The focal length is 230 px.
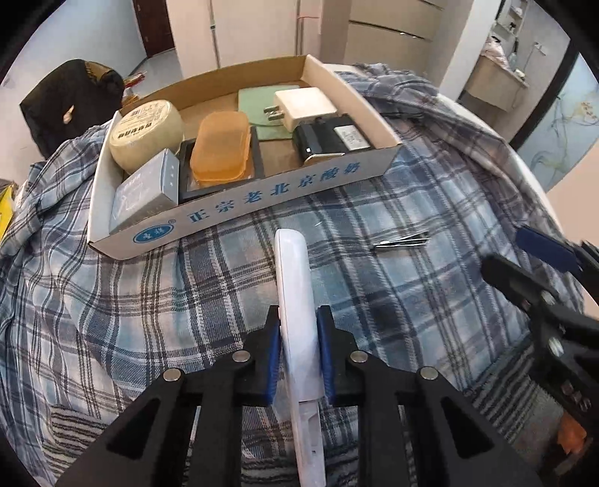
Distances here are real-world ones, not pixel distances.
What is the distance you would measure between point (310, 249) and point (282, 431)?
0.396 feet

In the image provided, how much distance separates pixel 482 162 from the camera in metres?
0.181

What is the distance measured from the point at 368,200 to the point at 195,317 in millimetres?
155

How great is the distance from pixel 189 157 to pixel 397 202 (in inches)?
7.11

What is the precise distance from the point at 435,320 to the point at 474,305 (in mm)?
46

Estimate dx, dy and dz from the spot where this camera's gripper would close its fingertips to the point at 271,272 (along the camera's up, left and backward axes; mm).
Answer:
(22, 18, -18)

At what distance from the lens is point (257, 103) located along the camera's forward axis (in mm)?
205

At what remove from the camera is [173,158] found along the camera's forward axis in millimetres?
145

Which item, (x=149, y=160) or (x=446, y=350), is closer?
(x=446, y=350)

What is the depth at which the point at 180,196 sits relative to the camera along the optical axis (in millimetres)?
144

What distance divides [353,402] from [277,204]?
0.463 ft

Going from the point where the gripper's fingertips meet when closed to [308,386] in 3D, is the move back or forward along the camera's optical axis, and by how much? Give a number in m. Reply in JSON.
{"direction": "back", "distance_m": 0.051}

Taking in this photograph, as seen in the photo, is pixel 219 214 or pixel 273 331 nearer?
pixel 273 331

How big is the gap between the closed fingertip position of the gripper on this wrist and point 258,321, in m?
0.027

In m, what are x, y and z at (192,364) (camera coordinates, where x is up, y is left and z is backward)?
(-0.071, 0.067, -0.122)

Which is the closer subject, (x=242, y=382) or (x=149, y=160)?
(x=242, y=382)

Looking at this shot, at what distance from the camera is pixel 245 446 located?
10.0 cm

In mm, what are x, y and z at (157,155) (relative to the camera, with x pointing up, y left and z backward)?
(74, 107, -138)

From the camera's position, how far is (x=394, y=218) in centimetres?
17.1

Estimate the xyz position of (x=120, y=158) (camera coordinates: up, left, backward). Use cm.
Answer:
(8.0, 15.1, -13.8)

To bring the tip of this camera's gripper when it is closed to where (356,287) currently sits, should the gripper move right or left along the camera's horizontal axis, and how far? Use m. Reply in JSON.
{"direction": "right", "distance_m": 0.038}

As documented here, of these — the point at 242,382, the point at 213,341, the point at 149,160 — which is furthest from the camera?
the point at 149,160

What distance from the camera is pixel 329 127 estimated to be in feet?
0.596

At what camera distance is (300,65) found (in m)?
0.216

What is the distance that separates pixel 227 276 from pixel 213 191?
0.195ft

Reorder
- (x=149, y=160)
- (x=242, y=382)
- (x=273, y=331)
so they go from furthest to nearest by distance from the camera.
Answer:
(x=149, y=160) → (x=273, y=331) → (x=242, y=382)

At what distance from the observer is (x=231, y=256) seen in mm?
151
